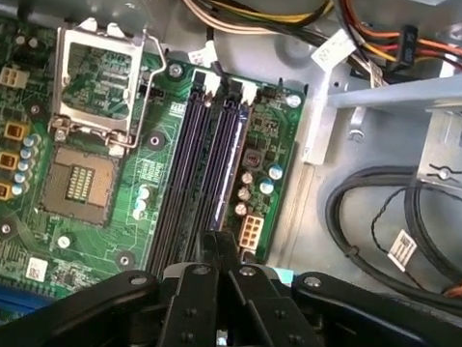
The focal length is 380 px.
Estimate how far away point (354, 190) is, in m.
0.241
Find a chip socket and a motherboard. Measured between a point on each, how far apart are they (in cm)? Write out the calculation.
Chip socket: pixel (80, 181), depth ≈ 22.8 cm
Motherboard: pixel (64, 159), depth ≈ 22.6 cm
Gap across the image ≈ 1.6 cm
Depth gap = 22.8 − 22.6 = 0.2 cm
Distance = √(gap across the image² + depth gap²) = √(1.6² + 0.2²) = 1.6 cm
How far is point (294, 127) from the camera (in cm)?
22.6
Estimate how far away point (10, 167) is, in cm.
22.2
